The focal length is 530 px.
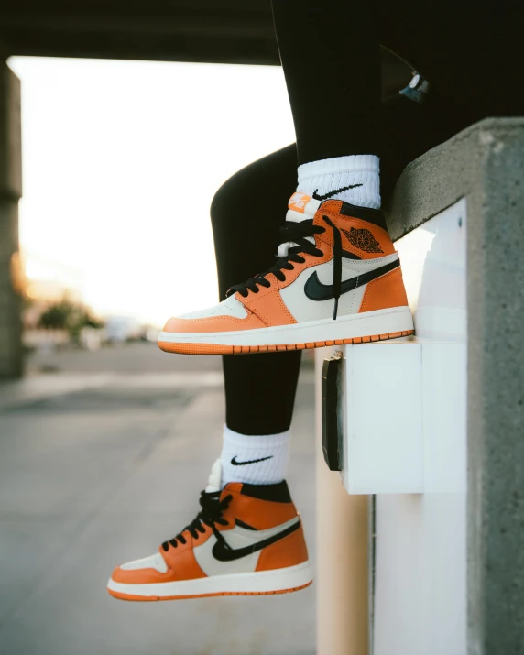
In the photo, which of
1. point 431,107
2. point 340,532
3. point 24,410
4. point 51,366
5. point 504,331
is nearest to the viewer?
point 504,331

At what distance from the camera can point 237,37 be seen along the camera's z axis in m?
6.74

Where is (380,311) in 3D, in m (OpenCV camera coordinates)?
(0.16, -0.02, 0.71)

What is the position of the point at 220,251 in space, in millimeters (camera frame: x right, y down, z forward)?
(-71, -130, 905)

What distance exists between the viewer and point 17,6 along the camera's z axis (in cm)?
626

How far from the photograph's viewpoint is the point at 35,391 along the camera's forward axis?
7168mm

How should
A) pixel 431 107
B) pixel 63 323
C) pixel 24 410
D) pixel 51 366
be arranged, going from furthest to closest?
pixel 63 323
pixel 51 366
pixel 24 410
pixel 431 107

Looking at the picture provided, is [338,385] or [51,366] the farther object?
[51,366]

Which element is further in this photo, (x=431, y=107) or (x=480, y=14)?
(x=431, y=107)

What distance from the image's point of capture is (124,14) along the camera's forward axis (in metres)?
6.21

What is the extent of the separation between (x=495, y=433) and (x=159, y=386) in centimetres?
735

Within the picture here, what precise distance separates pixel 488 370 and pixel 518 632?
228mm

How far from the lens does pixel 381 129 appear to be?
2.67 ft

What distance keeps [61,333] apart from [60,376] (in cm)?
3726

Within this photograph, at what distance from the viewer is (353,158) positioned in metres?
0.70

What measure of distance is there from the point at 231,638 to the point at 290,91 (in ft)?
4.33

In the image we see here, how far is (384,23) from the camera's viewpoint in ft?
2.30

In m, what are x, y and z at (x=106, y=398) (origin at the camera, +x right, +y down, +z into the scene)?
(-1.82, 0.83, 6.20)

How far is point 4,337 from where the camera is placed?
9.29 metres

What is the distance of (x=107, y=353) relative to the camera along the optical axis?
730 inches

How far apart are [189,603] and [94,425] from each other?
2.98 metres

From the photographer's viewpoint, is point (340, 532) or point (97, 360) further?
point (97, 360)

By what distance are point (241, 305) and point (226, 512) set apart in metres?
0.40
